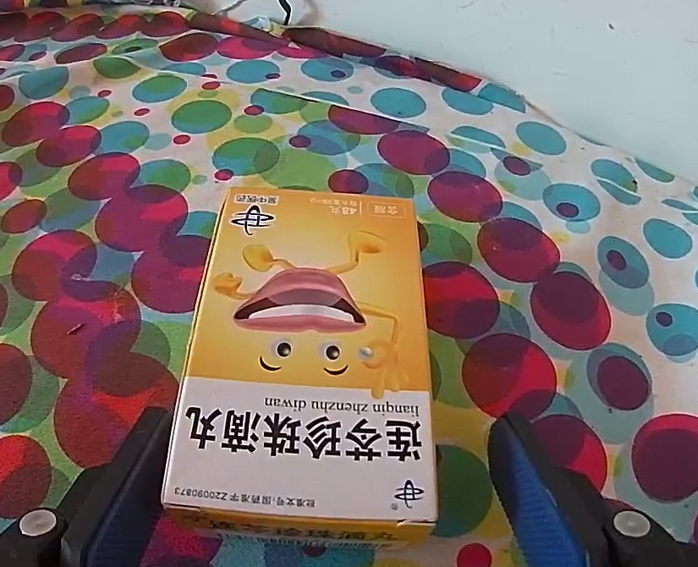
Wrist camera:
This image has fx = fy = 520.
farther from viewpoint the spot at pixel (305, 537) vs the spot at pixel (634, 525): The spot at pixel (305, 537).
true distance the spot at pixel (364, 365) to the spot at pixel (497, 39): 181 millimetres.
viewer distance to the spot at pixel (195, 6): 248 millimetres.
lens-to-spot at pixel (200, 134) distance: 193 millimetres.
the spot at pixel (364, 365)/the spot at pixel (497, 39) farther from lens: The spot at pixel (497, 39).
